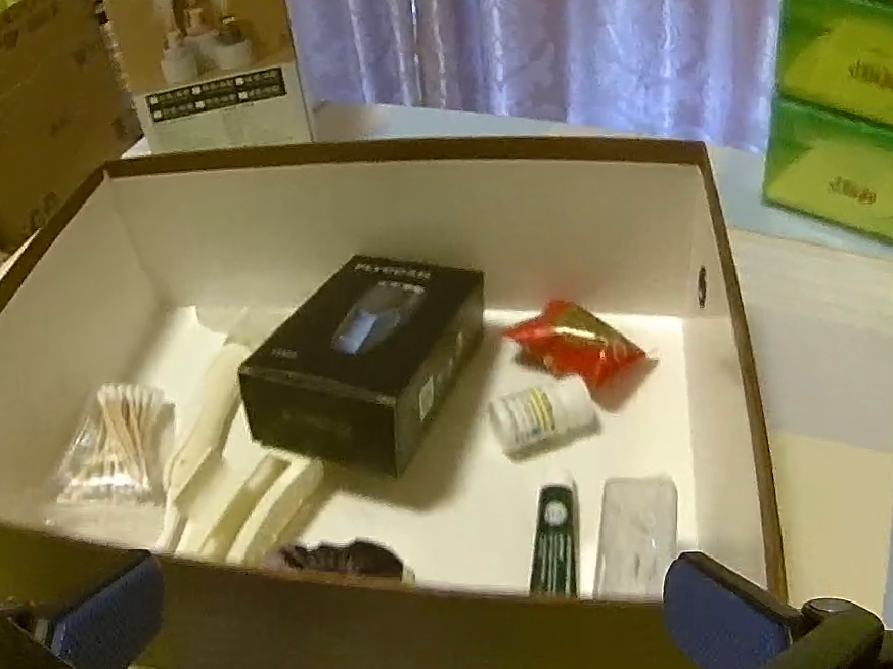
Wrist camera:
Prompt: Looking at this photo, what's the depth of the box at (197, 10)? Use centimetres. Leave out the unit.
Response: 49.8

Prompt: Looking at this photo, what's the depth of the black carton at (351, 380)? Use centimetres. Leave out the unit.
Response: 33.0

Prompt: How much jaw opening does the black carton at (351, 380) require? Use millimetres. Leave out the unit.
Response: 84

